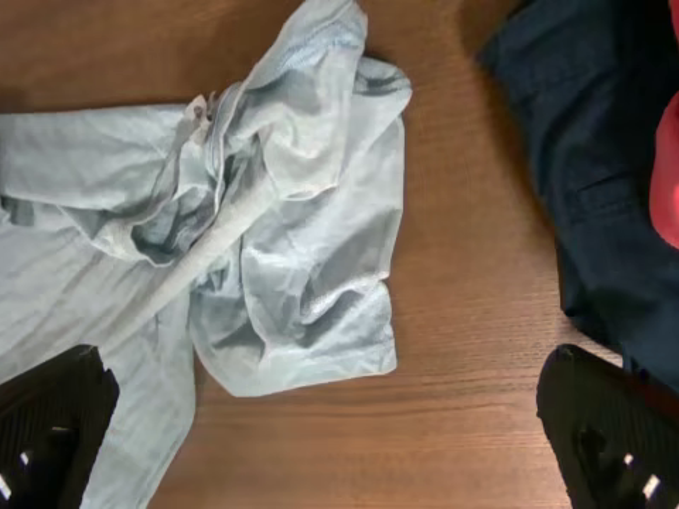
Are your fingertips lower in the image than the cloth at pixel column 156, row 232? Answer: Yes.
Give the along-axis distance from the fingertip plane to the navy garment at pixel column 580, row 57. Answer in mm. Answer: That'd be 155 mm.
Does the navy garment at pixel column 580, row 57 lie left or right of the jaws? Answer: My answer: right.
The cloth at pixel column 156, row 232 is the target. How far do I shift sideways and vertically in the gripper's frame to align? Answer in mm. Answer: To line the gripper up with the cloth at pixel column 156, row 232 in its own frame, it should move 111 mm left and 41 mm down.
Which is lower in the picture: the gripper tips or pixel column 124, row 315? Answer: The gripper tips are lower in the picture.
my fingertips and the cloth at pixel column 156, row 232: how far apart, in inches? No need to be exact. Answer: Around 9 in, I'd say.
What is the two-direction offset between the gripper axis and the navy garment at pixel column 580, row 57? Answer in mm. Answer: Move the gripper 116 mm right and 66 mm up.
